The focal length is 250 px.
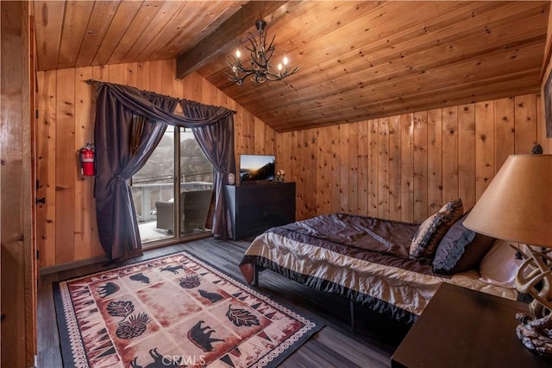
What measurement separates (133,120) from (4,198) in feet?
8.57

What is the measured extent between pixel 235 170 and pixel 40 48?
2864mm

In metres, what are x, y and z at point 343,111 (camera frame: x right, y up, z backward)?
(1.09, 1.16, -4.02)

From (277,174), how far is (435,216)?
135 inches

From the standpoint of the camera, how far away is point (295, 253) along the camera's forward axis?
221 centimetres

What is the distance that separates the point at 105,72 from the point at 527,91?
500cm

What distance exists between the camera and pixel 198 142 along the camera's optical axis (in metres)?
4.05

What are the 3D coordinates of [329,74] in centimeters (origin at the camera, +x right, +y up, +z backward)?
(72, 145, -333)

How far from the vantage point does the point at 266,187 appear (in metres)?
4.43

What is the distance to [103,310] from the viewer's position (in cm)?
212

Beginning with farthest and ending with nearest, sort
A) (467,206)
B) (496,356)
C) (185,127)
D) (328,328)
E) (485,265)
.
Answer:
1. (185,127)
2. (467,206)
3. (328,328)
4. (485,265)
5. (496,356)

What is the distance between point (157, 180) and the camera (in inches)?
159

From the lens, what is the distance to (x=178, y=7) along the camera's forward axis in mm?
2246

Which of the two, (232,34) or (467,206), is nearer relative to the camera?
(232,34)

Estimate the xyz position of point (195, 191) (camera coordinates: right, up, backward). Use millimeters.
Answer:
(-1385, -126, -4301)

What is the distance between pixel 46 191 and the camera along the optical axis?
2885 millimetres

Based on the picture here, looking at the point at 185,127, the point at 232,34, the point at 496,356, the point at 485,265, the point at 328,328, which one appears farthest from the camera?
the point at 185,127

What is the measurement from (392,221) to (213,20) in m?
3.06

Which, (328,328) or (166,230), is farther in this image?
(166,230)

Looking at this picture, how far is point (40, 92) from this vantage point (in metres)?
2.80

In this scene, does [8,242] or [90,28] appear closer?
[8,242]

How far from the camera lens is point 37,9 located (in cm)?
176

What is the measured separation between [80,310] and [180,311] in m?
0.85
